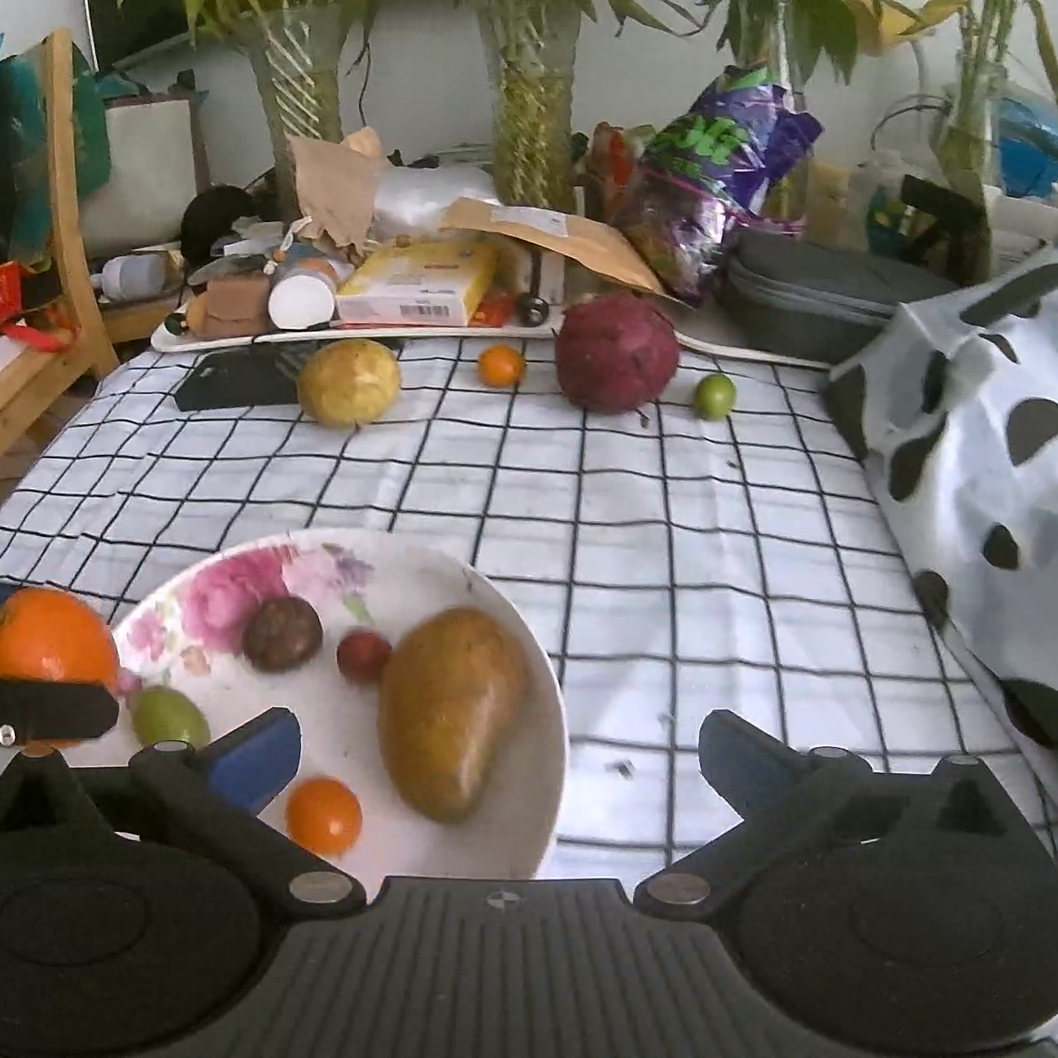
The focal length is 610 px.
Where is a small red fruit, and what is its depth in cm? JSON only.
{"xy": [362, 656], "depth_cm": 23.0}
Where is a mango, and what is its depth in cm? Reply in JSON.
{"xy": [452, 709], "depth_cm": 19.1}
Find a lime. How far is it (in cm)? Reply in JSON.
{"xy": [714, 397], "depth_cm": 34.7}
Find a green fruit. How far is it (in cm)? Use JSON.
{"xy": [167, 717], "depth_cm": 19.9}
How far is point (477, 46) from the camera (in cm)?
73.6
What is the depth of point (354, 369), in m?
0.34
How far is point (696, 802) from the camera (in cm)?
20.2
